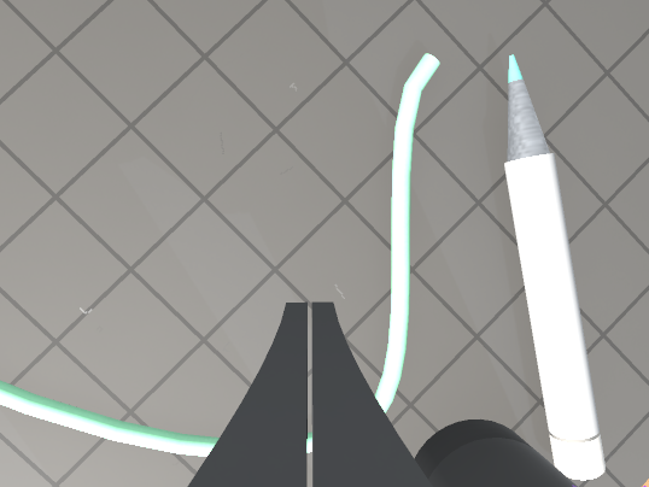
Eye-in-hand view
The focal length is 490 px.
point 30,346 distance from lens ... 15 centimetres.
camera depth of point 229,125 ... 15 centimetres.
distance from point 363,362 to the marker near 550,289 ... 6 centimetres.
the marker near 550,289 depth ... 15 centimetres.
viewer distance to point 450,197 ... 16 centimetres.
camera depth of point 483,340 ... 16 centimetres.
